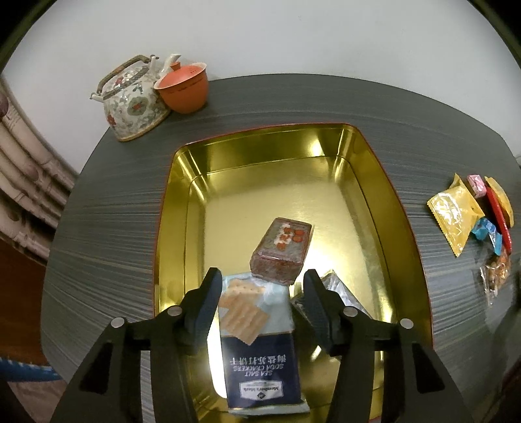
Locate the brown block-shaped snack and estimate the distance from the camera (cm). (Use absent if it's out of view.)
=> (282, 249), 12.6 centimetres
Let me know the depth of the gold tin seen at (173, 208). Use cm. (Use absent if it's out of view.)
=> The depth at the gold tin seen at (173, 208) is 15.5 centimetres.
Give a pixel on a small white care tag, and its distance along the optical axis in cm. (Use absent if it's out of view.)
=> absent
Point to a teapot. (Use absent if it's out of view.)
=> (133, 101)
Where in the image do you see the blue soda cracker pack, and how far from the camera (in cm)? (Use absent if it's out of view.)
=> (260, 351), 11.4 centimetres
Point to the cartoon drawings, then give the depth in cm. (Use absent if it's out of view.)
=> absent
